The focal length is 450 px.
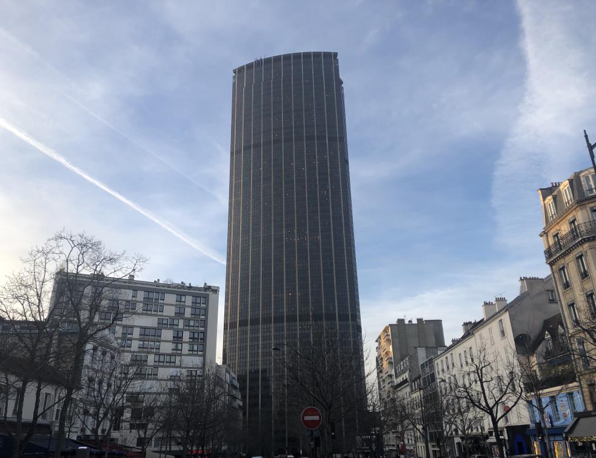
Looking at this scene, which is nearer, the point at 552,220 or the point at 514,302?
the point at 552,220

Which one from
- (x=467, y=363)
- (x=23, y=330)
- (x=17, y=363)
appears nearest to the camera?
(x=17, y=363)

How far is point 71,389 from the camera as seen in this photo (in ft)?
81.1

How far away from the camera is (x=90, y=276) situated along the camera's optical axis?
29.7 meters

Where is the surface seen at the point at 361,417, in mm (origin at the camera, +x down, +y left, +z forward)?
(28372, -9518, 67750)

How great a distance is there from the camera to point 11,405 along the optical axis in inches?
1453

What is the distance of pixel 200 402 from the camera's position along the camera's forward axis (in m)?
46.7

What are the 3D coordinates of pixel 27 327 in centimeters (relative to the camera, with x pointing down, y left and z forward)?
(548, 1499, 2488)

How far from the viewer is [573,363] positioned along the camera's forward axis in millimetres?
37625

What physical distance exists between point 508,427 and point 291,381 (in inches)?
1099

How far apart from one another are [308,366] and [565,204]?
28076 mm

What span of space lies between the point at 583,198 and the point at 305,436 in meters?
60.1

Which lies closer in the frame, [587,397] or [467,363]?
[587,397]

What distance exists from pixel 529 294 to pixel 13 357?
51619 millimetres

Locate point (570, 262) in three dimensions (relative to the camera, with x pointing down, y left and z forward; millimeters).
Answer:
(2956, -24183, 39781)

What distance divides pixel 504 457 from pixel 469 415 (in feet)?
86.0

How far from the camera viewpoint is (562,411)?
42.4 m

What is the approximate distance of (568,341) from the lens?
3681 centimetres

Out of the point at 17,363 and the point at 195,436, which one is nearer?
the point at 17,363

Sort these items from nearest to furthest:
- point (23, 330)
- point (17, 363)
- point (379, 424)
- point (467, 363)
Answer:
point (17, 363) → point (23, 330) → point (467, 363) → point (379, 424)

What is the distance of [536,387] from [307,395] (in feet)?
63.3

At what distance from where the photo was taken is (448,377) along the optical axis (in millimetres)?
73312

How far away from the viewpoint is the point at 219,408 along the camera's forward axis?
64.2 meters
